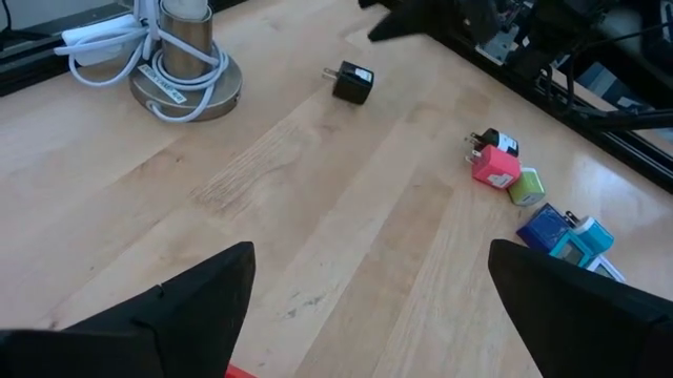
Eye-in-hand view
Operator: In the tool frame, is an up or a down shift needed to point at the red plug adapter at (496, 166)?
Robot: Go down.
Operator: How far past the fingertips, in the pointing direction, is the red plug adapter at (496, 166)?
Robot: Approx. 262 mm.
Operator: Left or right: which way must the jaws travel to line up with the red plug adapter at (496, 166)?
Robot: Right, I think.
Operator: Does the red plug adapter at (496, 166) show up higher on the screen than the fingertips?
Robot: Yes.
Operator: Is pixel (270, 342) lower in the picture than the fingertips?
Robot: Yes.
